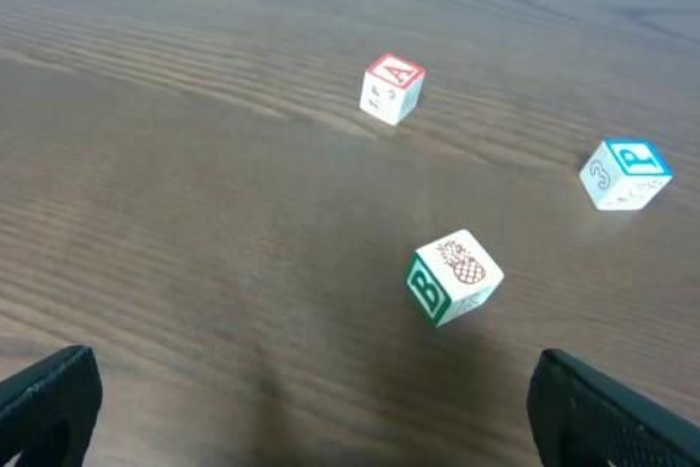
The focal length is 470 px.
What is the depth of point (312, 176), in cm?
28.4
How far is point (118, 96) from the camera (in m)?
0.319
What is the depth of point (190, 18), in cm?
38.4
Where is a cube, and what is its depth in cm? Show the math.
Location: (454, 271)
Endpoints: (416, 298), (485, 252)
Size in pixels = √((485 − 416)² + (298 − 252)²) = 83 px
True size ≈ 3.9 cm
Depth = focal length × true size / size in pixels = 470 × 3.9 / 83 = 22.1 cm
